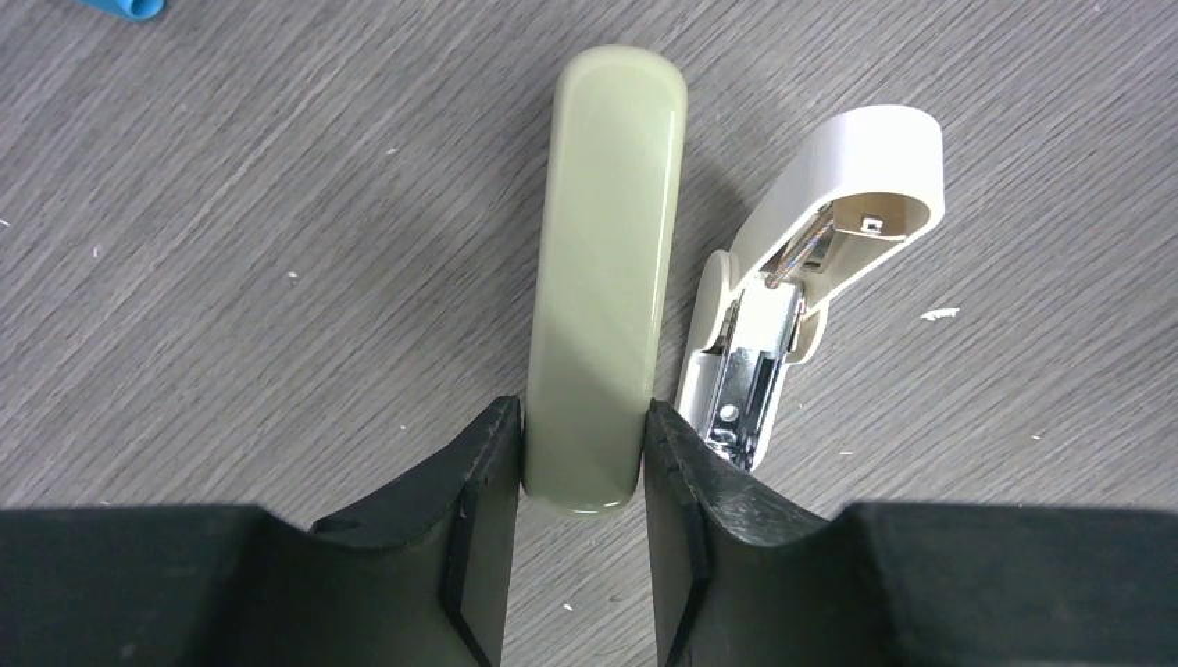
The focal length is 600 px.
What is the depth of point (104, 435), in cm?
17.6
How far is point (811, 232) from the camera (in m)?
0.12
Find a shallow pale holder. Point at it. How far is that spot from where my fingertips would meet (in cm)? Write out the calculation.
Where the fingertips would meet: at (575, 409), depth ≈ 14.9 cm
Shallow pale holder: at (620, 114), depth ≈ 12.0 cm
Ahead = object depth - fingertip depth = 12.0 - 14.9 = -2.9 cm
Right of the fingertips ≈ 0.9 cm
Down from the fingertips ≈ -6.2 cm
Straight-line distance = sqrt(ahead^2 + right^2 + down^2) = sqrt((-2.9)^2 + 0.9^2 + (-6.2)^2) = 6.9 cm
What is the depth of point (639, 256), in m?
0.12
